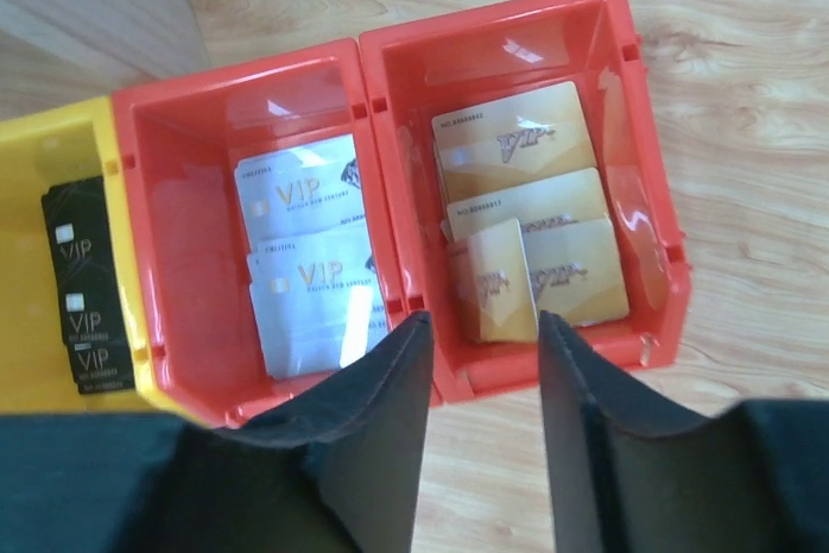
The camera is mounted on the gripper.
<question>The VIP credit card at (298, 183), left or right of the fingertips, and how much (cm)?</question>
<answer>10.4 left</answer>
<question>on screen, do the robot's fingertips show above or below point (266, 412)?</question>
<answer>above</answer>
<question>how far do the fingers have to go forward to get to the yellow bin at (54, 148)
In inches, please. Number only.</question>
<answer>5.0</answer>
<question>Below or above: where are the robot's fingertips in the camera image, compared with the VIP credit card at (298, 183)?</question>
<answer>below</answer>
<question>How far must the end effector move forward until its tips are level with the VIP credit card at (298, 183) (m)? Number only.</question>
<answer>0.147</answer>
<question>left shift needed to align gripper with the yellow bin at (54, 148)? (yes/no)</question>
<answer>yes</answer>
